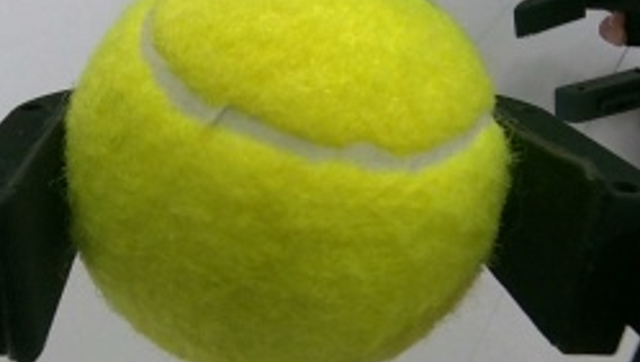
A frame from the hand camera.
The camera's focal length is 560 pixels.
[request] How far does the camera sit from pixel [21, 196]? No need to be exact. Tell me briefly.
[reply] About 73 mm.
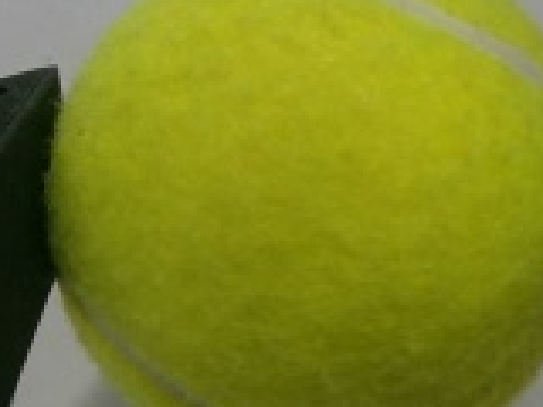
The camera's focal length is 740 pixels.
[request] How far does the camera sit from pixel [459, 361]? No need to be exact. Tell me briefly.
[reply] About 80 mm.
